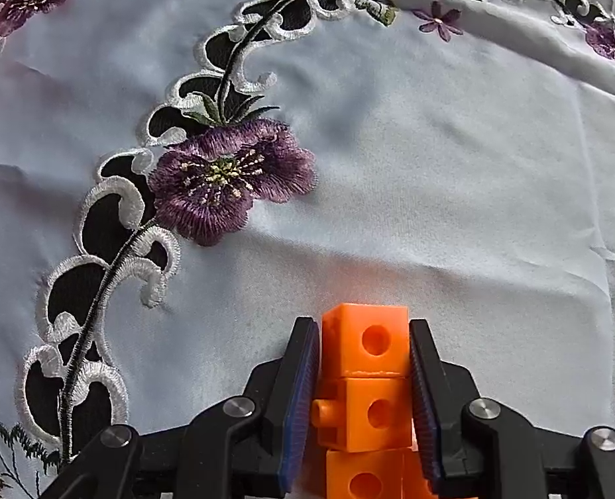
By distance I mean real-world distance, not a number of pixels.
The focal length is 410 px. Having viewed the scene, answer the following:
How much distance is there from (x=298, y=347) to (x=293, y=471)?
0.119 feet

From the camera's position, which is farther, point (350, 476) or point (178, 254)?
point (178, 254)

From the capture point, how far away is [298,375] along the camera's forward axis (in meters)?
0.094

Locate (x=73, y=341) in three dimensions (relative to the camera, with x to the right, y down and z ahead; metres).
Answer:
(-0.076, 0.030, 0.114)

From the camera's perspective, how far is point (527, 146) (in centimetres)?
16.1

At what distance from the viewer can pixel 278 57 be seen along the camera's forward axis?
167mm

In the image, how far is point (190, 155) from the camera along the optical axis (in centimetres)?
14.3

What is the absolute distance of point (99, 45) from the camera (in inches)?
6.30

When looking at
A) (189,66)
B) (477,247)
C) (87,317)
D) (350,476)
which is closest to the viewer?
(350,476)

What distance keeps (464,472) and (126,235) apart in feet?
0.394

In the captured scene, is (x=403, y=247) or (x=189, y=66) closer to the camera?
(x=403, y=247)

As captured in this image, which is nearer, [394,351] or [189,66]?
[394,351]

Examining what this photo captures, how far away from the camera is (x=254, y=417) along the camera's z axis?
0.258 feet

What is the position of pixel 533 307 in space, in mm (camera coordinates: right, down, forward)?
(82, 23, 133)

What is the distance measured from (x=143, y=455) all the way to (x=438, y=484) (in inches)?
2.27

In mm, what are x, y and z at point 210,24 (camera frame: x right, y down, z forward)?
(-50, -106, 171)

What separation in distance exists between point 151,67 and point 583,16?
0.288 metres

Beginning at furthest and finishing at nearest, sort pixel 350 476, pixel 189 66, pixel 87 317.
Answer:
pixel 189 66 > pixel 87 317 > pixel 350 476

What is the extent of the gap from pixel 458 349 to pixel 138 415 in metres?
0.103

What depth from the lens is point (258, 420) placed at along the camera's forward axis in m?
0.079

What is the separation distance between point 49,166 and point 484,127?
184 mm

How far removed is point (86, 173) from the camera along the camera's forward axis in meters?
0.135

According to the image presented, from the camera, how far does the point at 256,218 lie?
13.7 cm
